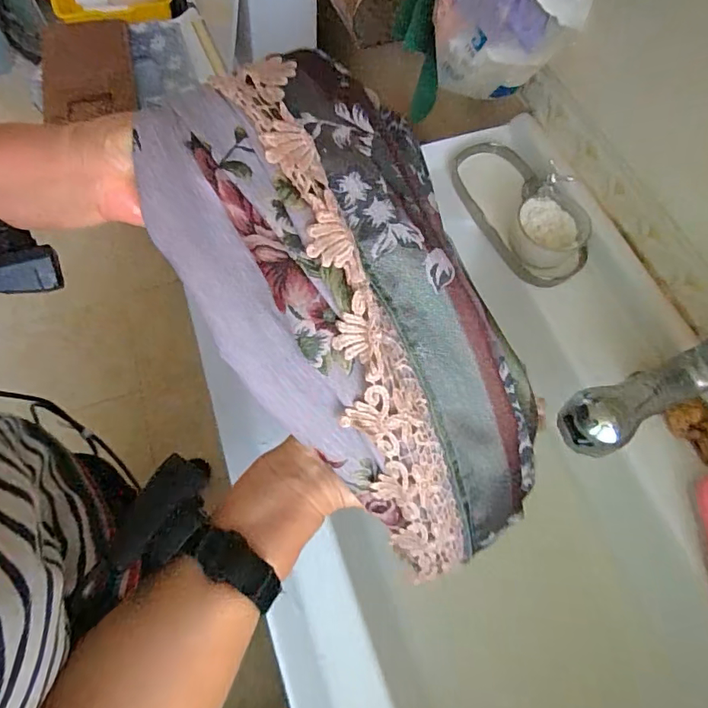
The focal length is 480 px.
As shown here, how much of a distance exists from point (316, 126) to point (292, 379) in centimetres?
15.6

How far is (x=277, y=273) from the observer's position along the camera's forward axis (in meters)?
0.279

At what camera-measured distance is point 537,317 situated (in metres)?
0.606

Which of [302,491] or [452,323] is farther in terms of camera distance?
[302,491]

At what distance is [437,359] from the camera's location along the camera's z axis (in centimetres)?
31.3

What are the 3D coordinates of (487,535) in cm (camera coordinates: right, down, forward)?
(10.3, 13.7, 40.2)

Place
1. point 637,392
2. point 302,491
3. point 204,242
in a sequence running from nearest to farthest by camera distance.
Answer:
point 204,242, point 302,491, point 637,392

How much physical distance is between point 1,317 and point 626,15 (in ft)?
5.209

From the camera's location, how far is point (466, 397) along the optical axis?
32.6 centimetres

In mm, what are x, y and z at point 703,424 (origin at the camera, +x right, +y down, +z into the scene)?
(362, 68, 528)

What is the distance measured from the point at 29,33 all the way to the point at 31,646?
2.179m

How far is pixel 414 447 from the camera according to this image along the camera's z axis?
12.64 inches

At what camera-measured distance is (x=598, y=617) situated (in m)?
0.549

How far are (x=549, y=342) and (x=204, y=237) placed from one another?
1.513ft

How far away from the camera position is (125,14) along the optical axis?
3.918 feet

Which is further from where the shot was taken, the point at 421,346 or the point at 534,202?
the point at 534,202

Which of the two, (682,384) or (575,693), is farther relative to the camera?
(575,693)

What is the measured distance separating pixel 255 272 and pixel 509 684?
50.7cm

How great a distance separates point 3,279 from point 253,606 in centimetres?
25.9

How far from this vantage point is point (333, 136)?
27.8 centimetres

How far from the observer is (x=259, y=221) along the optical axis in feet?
0.899

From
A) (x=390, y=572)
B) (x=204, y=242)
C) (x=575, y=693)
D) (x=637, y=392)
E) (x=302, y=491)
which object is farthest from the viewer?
(x=390, y=572)

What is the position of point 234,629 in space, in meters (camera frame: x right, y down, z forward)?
(-0.070, 0.155, 0.299)
